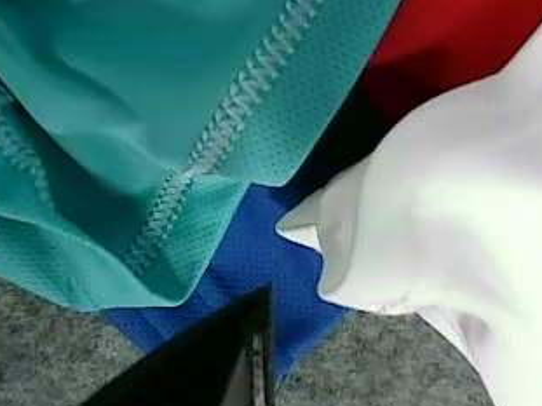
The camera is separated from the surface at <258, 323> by 13 centimeters.
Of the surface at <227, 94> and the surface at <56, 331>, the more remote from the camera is the surface at <56, 331>.
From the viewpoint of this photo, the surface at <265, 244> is 17 centimeters away.
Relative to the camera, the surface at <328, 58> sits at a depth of 13 centimeters.
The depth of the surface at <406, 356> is 18 centimeters.
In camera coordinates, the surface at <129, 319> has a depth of 18 centimeters.
